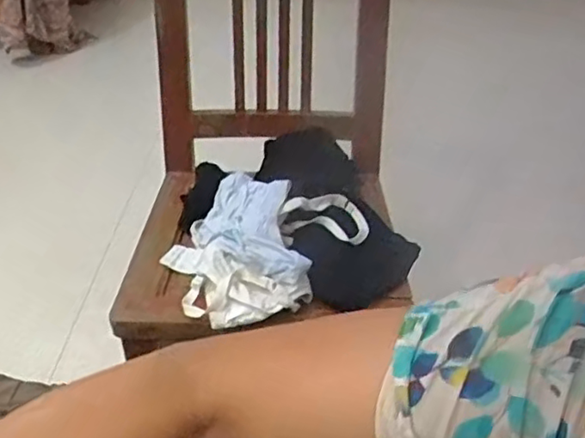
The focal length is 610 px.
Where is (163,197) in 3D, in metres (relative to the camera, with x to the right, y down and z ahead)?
(-0.207, -0.034, 0.976)

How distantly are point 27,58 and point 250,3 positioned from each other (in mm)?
1754

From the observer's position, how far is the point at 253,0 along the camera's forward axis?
2.924ft

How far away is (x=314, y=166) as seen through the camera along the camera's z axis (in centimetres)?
95.2

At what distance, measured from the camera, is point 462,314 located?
270 mm

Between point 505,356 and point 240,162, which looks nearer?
point 505,356

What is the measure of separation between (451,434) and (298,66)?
0.794m

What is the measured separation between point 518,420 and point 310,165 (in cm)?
73.3

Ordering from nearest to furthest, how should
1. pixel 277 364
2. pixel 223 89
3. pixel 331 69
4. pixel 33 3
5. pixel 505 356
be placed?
pixel 505 356 < pixel 277 364 < pixel 223 89 < pixel 331 69 < pixel 33 3

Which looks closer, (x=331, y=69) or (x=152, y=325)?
(x=152, y=325)

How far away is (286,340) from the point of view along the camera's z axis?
312mm

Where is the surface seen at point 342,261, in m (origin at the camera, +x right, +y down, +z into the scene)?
(0.066, 0.056, 0.800)

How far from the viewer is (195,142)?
97.2 centimetres

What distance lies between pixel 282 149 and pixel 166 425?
0.736 metres

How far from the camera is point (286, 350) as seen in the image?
30.9 centimetres

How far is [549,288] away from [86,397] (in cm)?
20.0

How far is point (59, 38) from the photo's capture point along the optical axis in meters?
2.374

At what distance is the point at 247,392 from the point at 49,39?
7.711 ft

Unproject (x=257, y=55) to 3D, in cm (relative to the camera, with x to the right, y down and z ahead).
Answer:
(-5.4, -25.5, 94.4)

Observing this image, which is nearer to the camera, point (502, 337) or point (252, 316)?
point (502, 337)

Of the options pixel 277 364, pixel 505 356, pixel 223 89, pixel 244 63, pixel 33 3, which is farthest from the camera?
pixel 33 3

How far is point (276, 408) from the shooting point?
297 mm

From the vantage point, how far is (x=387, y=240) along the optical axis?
0.824 meters
